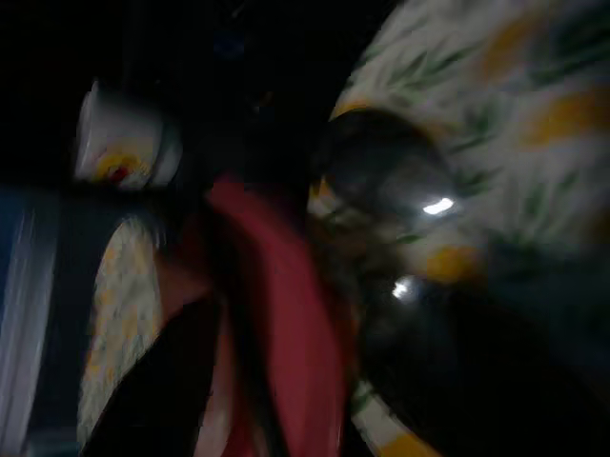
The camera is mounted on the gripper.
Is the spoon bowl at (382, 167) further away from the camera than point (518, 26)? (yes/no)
yes
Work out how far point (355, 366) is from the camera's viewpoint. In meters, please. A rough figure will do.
0.12 meters
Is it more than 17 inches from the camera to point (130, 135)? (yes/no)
no
